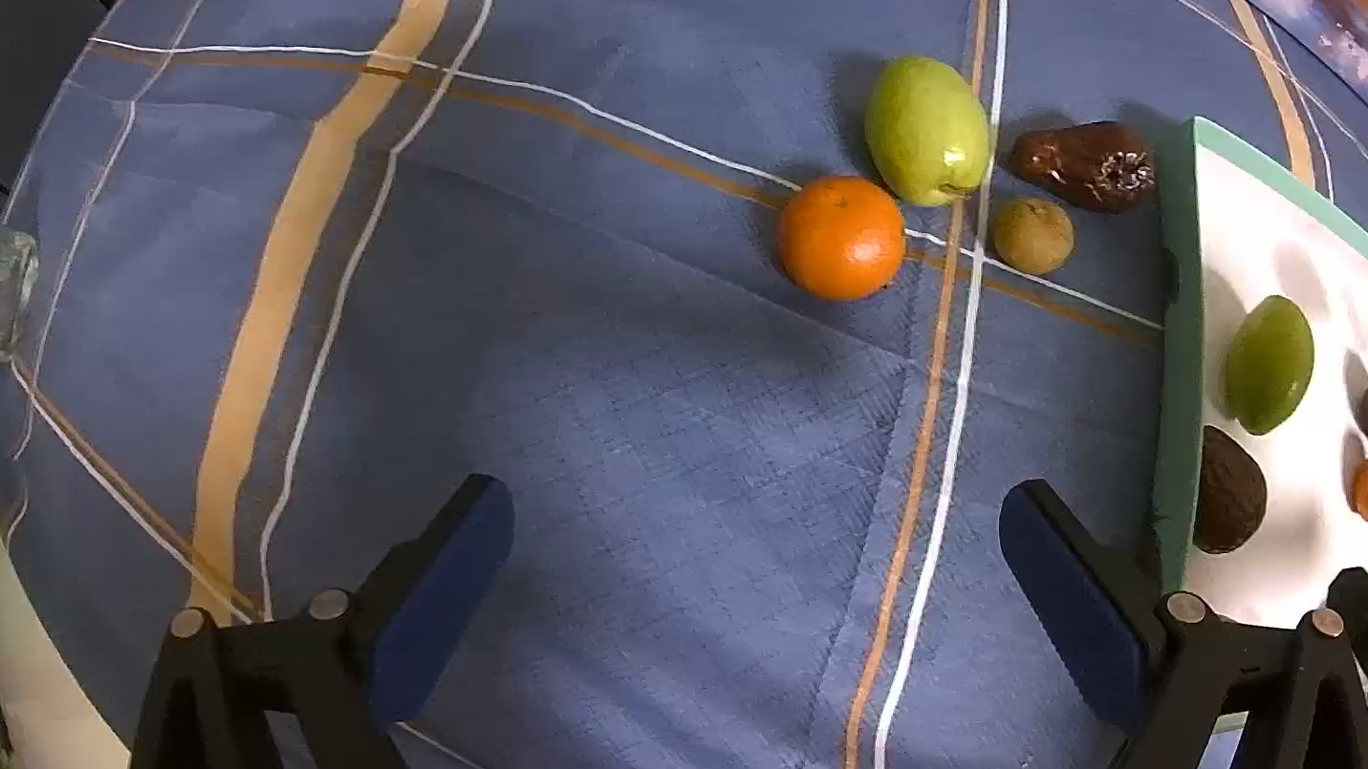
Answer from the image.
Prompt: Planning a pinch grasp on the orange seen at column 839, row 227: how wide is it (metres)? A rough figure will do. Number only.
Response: 0.03

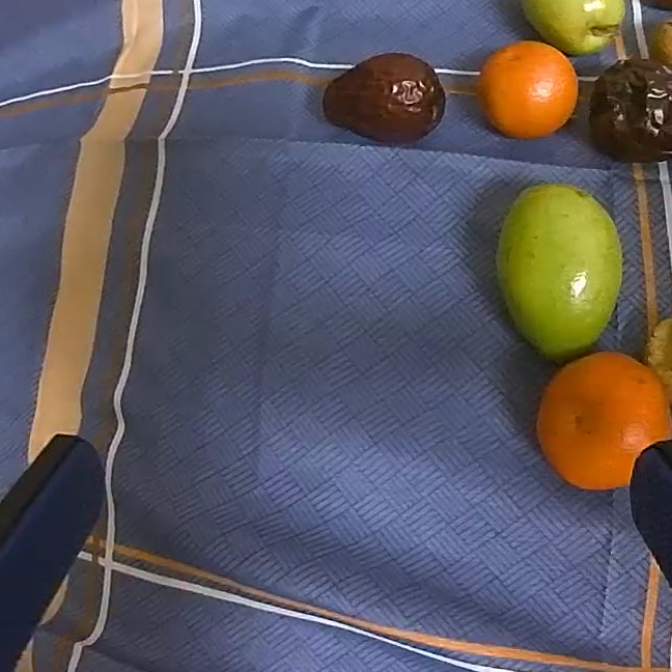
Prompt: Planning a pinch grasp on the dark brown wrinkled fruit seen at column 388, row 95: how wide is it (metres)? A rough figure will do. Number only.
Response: 0.03

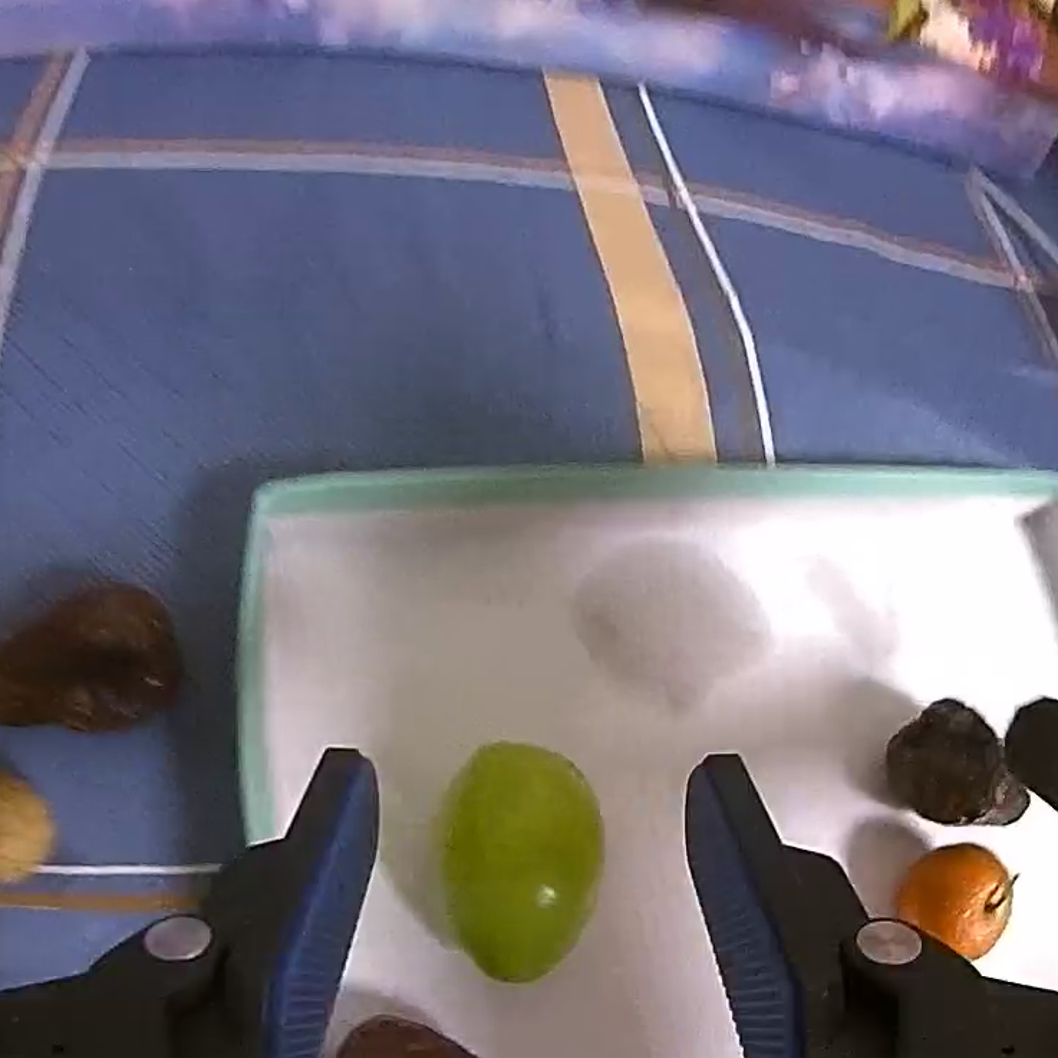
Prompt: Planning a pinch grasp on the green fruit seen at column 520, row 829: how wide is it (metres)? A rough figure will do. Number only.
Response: 0.03

